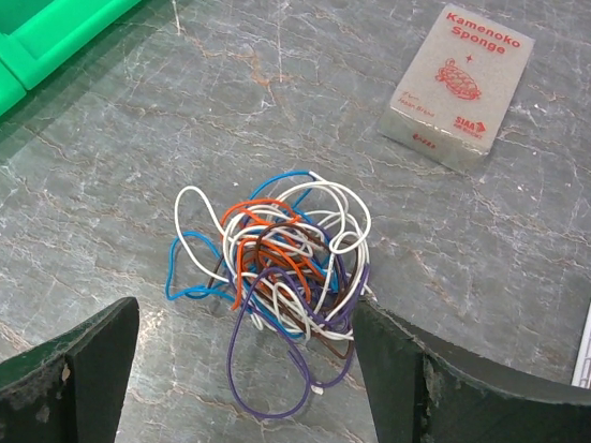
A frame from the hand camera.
Which way — left or right — should the gripper slide to avoid the sponge box at pixel (453, 96)? left
Is 12 cm of forward travel enough to carry the fingertips beyond the point where they line up with the sponge box at pixel (453, 96)? Yes or no? no
